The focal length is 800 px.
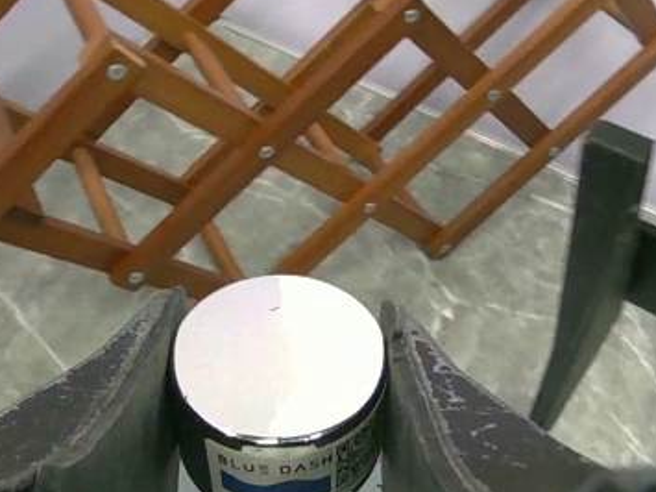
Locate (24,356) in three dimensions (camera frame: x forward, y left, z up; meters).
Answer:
(0.507, 0.192, -0.070)

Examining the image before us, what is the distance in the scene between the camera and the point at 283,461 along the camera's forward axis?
11.6 centimetres

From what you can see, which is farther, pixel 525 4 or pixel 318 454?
pixel 525 4

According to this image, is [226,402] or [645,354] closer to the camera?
[226,402]

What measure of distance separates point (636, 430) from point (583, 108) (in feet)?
0.73

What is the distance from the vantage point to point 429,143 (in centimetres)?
49.6

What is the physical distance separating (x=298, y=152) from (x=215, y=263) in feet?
0.48

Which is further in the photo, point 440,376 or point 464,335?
point 464,335

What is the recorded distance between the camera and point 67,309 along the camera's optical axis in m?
0.53

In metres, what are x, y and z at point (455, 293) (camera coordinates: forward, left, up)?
(0.583, -0.093, -0.034)

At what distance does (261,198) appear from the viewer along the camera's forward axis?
2.050 feet

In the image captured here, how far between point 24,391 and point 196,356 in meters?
0.41

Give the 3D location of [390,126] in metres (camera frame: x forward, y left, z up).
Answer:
(0.661, -0.052, 0.099)

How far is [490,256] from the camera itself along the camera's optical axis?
24.10 inches

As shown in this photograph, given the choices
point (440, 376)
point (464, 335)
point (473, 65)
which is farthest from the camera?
point (464, 335)

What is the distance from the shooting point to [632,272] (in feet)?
0.98

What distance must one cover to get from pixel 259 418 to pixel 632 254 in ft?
0.65

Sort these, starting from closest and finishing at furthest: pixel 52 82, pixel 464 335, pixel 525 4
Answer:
1. pixel 464 335
2. pixel 525 4
3. pixel 52 82

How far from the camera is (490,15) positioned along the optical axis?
627 mm

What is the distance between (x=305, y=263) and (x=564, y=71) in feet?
1.04

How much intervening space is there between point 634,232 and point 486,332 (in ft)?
0.99

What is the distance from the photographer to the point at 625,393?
539mm

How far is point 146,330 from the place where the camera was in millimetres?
122
